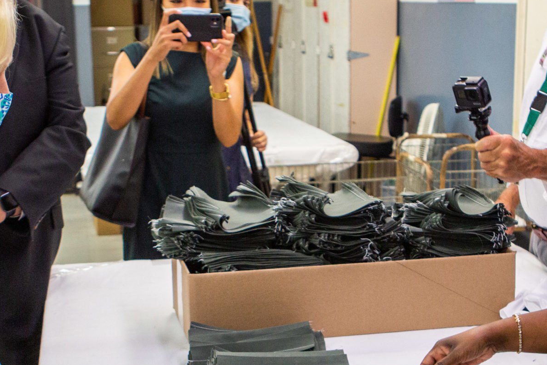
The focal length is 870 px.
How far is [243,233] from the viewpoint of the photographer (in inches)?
72.6

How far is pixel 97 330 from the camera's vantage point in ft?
6.50

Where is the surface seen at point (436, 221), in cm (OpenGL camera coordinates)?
(36, -8, -188)

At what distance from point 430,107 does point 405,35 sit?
0.96 metres

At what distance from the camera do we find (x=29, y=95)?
216 cm

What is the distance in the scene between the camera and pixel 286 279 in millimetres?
1825

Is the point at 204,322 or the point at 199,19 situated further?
the point at 199,19

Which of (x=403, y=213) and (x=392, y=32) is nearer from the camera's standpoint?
(x=403, y=213)

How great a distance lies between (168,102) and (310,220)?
1040 millimetres

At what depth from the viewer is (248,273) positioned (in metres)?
1.81

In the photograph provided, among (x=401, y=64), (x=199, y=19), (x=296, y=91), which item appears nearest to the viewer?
(x=199, y=19)

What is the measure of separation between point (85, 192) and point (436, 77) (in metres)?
3.73

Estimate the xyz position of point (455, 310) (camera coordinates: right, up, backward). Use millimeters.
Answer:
(408, -287, -1922)

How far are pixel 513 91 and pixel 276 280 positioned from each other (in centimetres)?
334

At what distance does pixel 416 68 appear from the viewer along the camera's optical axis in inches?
252

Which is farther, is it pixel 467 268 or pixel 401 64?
pixel 401 64

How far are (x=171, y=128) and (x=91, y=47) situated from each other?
5.37 m

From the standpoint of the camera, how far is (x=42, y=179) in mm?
2104

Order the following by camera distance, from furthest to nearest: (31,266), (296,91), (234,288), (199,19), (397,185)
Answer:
1. (296,91)
2. (397,185)
3. (199,19)
4. (31,266)
5. (234,288)

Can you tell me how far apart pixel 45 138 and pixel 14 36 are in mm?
844

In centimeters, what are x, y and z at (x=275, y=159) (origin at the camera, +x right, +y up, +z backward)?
(1, 12, -465)

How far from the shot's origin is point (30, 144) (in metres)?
2.17

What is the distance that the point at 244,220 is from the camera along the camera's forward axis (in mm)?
1896
